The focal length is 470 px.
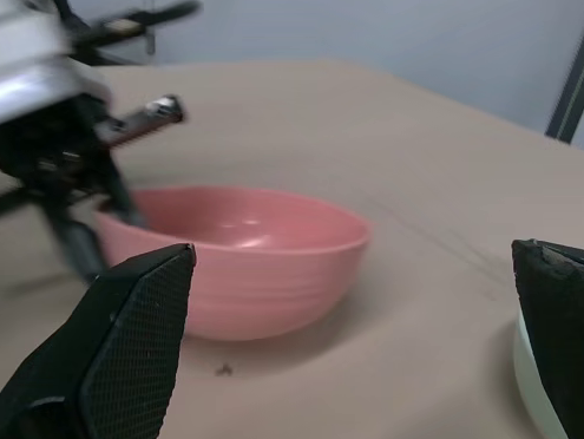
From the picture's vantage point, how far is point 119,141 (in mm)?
230

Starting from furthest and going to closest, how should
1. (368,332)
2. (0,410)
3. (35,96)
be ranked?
1. (368,332)
2. (35,96)
3. (0,410)

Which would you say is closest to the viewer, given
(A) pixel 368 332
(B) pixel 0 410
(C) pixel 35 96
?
(B) pixel 0 410

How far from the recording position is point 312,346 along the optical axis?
25.4cm

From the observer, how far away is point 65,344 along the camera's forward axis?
64mm

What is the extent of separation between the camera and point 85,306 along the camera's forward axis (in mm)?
71

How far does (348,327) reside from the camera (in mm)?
269

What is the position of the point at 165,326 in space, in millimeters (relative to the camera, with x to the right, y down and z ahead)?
(-22, 19, 85)

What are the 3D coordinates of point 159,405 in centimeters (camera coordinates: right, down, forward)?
(-2.3, 3.2, 8.1)

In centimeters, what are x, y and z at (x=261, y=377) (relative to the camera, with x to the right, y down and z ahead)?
(-1.5, 7.8, 23.2)

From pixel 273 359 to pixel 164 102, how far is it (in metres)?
0.15

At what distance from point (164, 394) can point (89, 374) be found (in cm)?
2.7

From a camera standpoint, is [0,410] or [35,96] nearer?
[0,410]

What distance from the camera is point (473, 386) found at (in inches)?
9.51

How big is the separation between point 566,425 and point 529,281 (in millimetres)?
26

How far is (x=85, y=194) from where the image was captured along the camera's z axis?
0.23 metres

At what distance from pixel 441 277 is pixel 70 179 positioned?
241mm

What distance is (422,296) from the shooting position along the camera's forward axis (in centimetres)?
30.3

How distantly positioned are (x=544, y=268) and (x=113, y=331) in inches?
2.93

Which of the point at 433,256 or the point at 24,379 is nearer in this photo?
the point at 24,379

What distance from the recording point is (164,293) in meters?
0.09

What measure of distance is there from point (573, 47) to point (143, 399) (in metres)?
0.97

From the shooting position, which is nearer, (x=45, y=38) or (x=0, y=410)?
(x=0, y=410)
